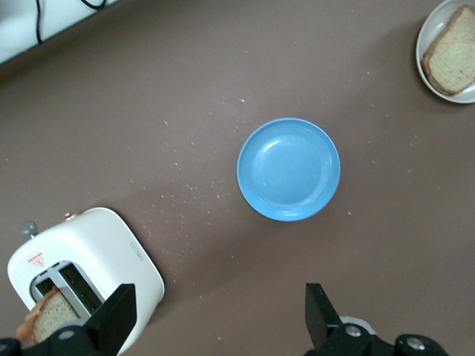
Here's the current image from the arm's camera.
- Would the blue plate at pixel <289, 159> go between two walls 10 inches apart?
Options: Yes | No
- Yes
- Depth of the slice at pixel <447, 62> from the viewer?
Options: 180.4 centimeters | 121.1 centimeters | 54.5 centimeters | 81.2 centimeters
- 54.5 centimeters
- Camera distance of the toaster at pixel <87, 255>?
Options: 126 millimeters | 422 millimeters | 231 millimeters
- 422 millimeters
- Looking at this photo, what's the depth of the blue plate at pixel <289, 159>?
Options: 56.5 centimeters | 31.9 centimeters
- 56.5 centimeters
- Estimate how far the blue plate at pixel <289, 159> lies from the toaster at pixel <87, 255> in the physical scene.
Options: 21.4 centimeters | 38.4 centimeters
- 38.4 centimeters
